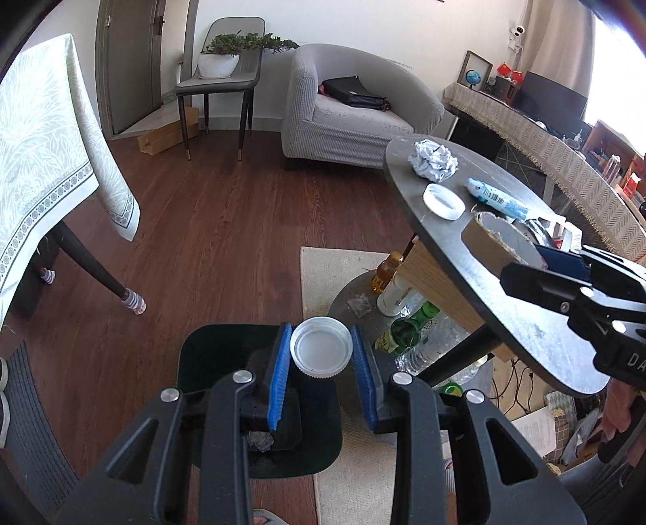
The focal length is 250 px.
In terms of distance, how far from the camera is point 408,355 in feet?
1.56

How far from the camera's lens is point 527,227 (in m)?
0.19

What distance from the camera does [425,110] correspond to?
903 millimetres

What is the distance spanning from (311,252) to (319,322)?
2.400ft

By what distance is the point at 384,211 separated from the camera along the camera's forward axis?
1.10 m

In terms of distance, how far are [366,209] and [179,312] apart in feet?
2.79

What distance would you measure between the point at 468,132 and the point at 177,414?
5.980 feet

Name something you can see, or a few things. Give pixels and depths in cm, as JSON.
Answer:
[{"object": "black plastic waste bin", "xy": [225, 355], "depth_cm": 41.7}, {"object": "round white plastic lid", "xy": [321, 350], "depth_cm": 11.2}]

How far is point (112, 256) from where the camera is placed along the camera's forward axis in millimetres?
669

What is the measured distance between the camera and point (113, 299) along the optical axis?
22.71 inches

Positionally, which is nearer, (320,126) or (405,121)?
(320,126)

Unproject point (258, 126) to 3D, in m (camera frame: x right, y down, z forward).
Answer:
(-0.422, -0.954, 1.449)

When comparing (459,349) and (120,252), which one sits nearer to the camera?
(459,349)

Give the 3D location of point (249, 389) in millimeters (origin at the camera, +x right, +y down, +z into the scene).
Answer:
(-24, 41, 73)

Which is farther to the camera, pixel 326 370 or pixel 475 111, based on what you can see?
pixel 475 111

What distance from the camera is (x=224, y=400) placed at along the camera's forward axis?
0.211 ft

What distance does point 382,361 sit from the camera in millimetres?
90

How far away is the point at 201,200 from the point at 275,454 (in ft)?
3.10
